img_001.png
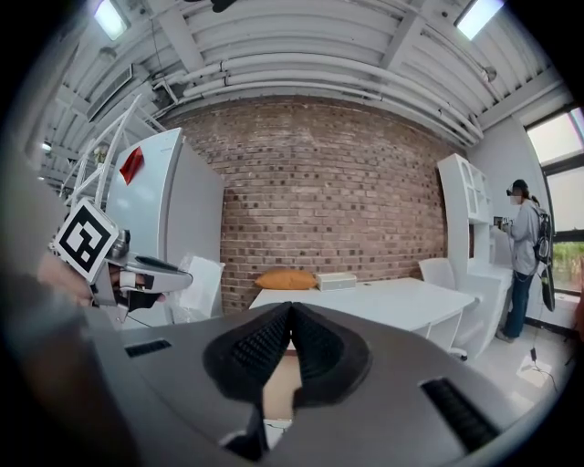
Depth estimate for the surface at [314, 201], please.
99.7 centimetres
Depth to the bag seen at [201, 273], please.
19.0 centimetres
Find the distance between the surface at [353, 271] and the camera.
98.6 centimetres
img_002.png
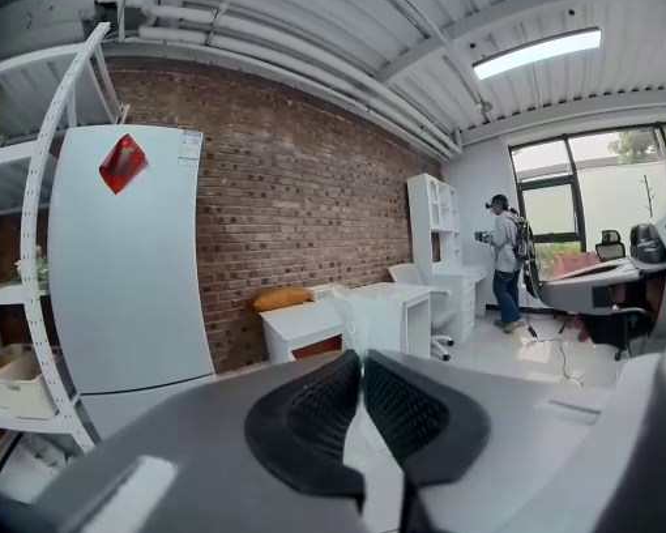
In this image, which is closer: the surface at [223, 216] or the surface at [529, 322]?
The surface at [223, 216]
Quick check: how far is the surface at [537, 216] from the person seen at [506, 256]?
147.5 centimetres
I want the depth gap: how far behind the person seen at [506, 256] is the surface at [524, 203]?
47.3 centimetres
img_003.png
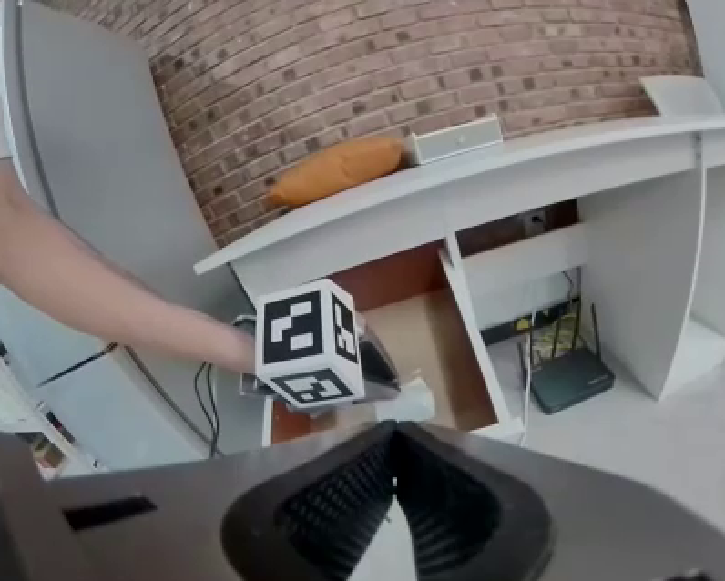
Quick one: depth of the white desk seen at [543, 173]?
31.3 centimetres
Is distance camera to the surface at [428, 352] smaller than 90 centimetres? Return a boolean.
True
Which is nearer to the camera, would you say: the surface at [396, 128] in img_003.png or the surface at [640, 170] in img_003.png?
The surface at [640, 170] in img_003.png
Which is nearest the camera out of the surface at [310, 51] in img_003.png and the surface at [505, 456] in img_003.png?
The surface at [505, 456] in img_003.png
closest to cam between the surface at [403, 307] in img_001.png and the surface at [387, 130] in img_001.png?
The surface at [403, 307] in img_001.png
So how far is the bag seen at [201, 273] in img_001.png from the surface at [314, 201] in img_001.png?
91.4 centimetres
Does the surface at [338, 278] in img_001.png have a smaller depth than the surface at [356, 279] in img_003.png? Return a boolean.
False
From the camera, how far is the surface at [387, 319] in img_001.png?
44.5 centimetres
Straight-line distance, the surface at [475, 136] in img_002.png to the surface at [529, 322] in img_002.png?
294.8 centimetres
